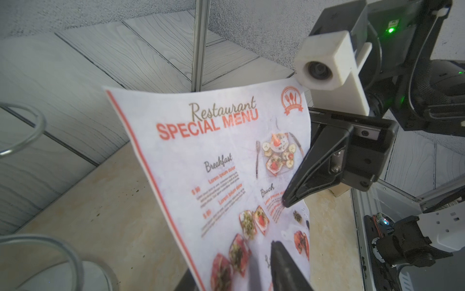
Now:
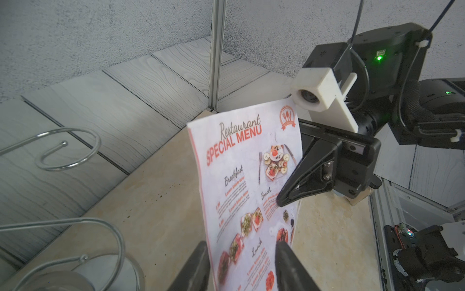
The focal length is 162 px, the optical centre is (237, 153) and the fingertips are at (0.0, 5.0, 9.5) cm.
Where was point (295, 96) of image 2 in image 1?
[301, 73]
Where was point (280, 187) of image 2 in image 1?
[285, 184]
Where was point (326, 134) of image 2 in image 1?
[334, 120]
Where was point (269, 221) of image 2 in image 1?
[278, 224]
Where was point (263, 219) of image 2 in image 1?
[269, 220]
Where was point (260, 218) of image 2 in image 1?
[265, 219]
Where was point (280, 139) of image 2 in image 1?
[283, 126]
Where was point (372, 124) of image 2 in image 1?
[378, 107]
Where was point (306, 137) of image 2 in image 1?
[312, 124]
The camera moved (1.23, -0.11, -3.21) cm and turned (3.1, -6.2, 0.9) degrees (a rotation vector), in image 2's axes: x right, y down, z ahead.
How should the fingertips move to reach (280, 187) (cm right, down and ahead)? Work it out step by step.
In image 1: (285, 184)
Lens distortion: small
Without the rotation = (285, 184) rotated by (-3.1, 6.2, -0.9) degrees = (306, 194)
Disparity in x = 306 − 280 = 26 px
Pixels from centre = 306 − 237 = 69 px
Depth = (focal length × move right − pixels from centre × move ahead) / disparity = (162 × 1.23 − 69 × (-3.21)) / 26 = (199.26 − (-221.49)) / 26 = 420.75 / 26 = 16.2 cm
Right of the camera ≈ 4.2 cm
Down from the camera ≈ 3.1 cm
From the fingertips = (right, down, depth) − fingertips = (4.2, 3.1, 16.2) − (0.0, 5.0, 9.5) = (4.2, -1.9, 6.7) cm
If I closed now, would that point be between the fingertips? no
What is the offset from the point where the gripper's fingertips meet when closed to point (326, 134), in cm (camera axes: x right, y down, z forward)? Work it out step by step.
In image 1: (334, 120)
Lens distortion: small
Without the rotation = (334, 120) rotated by (-3.1, 6.2, -0.9) degrees = (358, 125)
Disparity in x = 358 − 326 = 32 px
Pixels from centre = 358 − 237 = 121 px
Depth = (focal length × move right − pixels from centre × move ahead) / disparity = (162 × 1.23 − 121 × (-3.21)) / 32 = (199.26 − (-388.41)) / 32 = 587.67 / 32 = 18.4 cm
Right of the camera ≈ 10.1 cm
Down from the camera ≈ -2.0 cm
From the fingertips = (right, down, depth) − fingertips = (10.1, -2.0, 18.4) − (0.0, 5.0, 9.5) = (10.1, -7.0, 8.9) cm
If I closed now, would that point be between the fingertips? no
